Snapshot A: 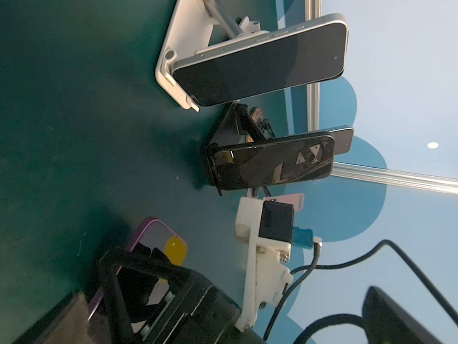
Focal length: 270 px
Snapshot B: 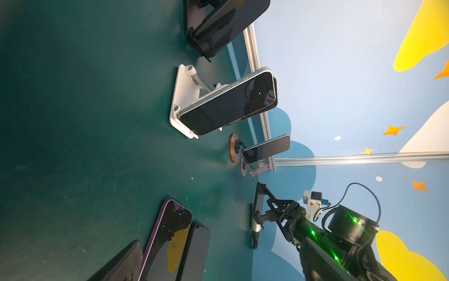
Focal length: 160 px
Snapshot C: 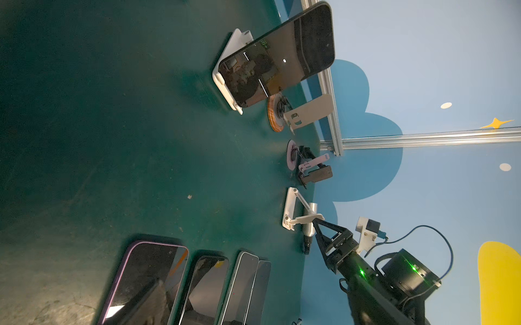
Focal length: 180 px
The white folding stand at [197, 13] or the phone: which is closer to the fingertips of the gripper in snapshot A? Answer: phone
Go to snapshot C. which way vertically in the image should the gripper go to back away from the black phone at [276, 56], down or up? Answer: down
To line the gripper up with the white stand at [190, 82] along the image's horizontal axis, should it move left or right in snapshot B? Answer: left
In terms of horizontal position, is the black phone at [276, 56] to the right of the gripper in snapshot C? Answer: yes
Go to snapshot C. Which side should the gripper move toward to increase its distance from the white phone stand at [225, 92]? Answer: right
